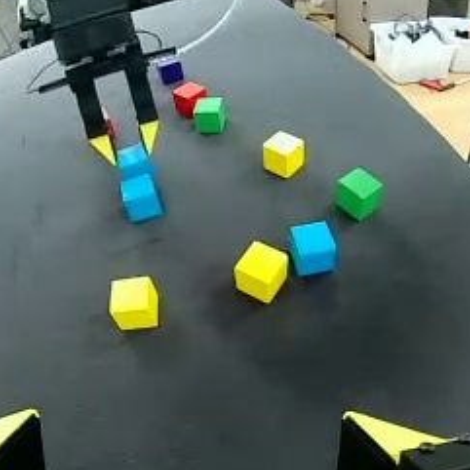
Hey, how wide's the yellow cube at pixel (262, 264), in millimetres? My estimate is 37 mm.
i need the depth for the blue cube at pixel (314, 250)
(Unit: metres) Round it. Roughly 0.31 m.
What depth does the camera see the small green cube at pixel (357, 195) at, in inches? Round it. The small green cube at pixel (357, 195) sits about 13 in away.
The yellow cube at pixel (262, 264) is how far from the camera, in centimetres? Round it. 31 cm.
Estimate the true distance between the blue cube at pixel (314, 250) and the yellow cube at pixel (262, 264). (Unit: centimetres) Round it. About 4 cm apart.
